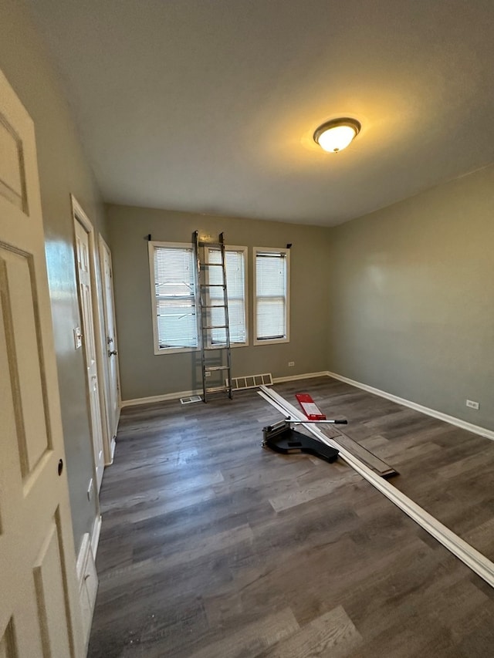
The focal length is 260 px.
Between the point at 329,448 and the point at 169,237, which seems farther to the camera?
the point at 169,237

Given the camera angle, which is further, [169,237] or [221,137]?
[169,237]

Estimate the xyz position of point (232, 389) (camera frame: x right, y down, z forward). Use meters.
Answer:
(-0.22, 0.95, 3.97)

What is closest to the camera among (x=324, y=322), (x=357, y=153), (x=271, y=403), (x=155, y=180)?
(x=357, y=153)

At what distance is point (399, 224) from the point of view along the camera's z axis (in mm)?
3336

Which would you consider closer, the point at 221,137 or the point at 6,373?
the point at 6,373

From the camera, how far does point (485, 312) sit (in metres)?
2.58

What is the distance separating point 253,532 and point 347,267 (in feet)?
12.6

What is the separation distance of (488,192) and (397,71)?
186cm

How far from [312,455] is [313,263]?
318cm

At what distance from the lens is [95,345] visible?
6.80 ft

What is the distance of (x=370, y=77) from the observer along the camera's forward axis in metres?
1.46

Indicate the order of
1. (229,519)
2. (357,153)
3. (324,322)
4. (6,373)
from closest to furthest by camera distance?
(6,373) < (229,519) < (357,153) < (324,322)

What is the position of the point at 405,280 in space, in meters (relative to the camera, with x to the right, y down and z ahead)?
(2.05, -0.63, 3.30)

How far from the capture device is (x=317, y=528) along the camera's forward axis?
161cm

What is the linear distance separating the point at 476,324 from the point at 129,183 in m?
3.91

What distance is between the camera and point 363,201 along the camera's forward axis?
3336 millimetres

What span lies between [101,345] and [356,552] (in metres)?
2.28

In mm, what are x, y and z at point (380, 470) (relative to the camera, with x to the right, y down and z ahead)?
(1105, 1165, 2111)

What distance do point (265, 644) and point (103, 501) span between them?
1.35 m

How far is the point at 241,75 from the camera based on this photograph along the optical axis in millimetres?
1436

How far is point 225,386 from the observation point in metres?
4.00

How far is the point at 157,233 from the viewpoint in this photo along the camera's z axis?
3.48m
